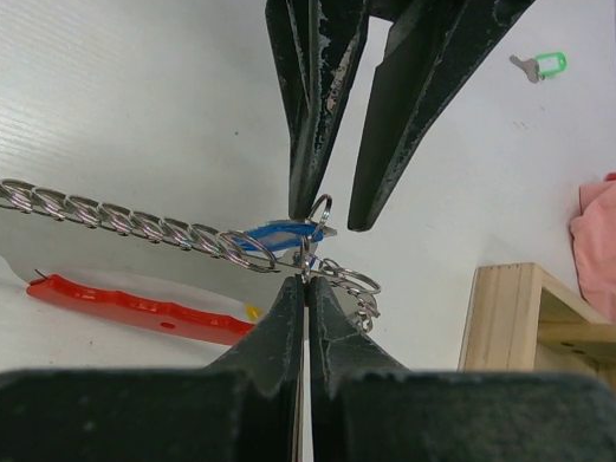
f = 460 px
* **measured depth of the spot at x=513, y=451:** 30 millimetres
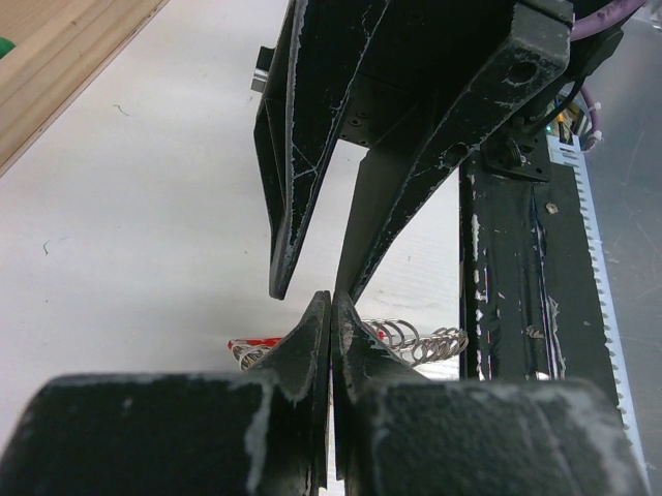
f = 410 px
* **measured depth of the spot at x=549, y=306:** 329 millimetres
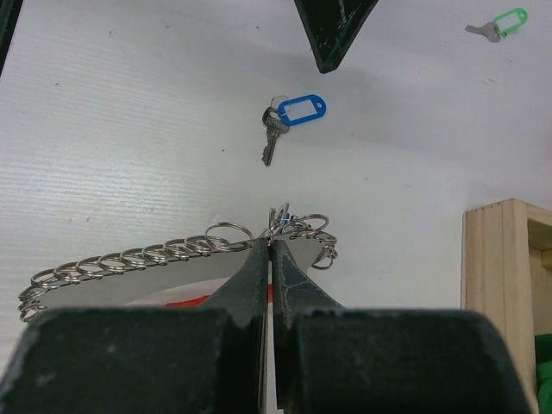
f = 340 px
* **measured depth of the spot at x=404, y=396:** 29 millimetres
